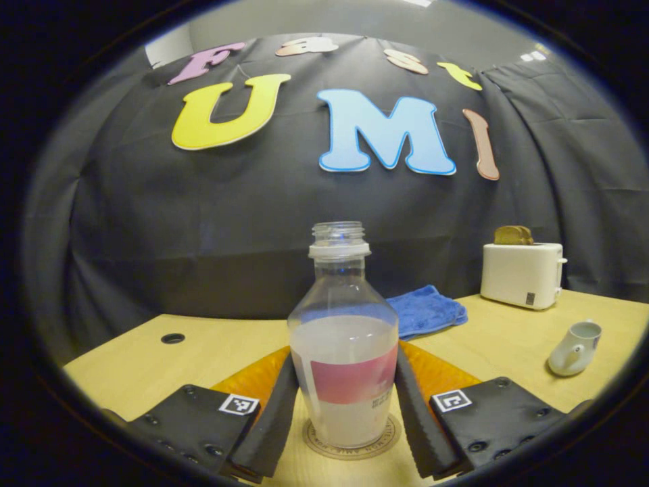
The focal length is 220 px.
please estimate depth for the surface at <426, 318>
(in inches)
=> The depth is 14.5 inches.
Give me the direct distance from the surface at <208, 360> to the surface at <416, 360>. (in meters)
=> 0.359 meters
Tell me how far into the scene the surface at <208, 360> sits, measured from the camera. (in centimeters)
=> Close to 28.8 centimeters.
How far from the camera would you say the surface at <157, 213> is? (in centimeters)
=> Depth: 44.1 centimeters.
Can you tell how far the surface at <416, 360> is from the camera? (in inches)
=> Looks like 3.8 inches.
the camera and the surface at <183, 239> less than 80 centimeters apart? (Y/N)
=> Y
